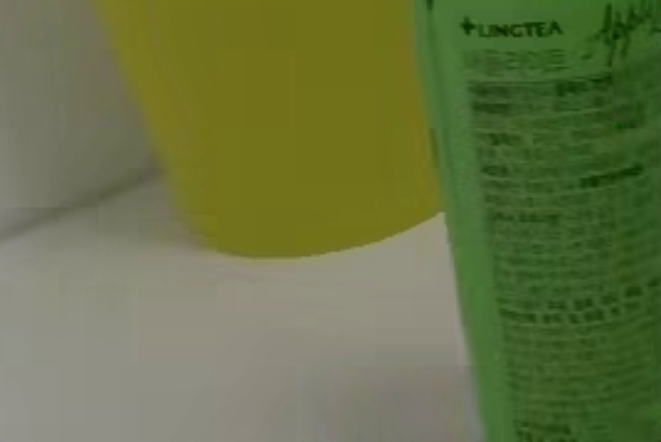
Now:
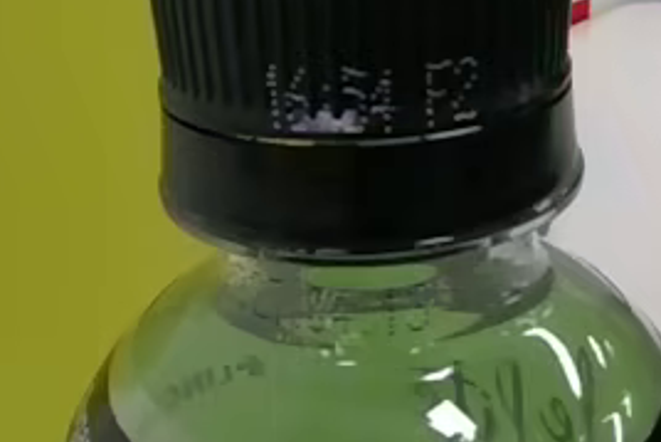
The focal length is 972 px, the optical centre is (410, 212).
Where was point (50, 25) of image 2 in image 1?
out of view
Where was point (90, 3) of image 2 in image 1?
out of view
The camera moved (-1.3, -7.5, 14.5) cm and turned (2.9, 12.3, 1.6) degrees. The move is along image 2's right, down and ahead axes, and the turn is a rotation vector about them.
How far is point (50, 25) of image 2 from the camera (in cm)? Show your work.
Same point in image 1: out of view, so can't triangulate
Depth by eye ~ 21.6 cm
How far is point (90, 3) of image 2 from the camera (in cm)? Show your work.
Same point in image 1: out of view, so can't triangulate
Depth by eye ~ 22.1 cm
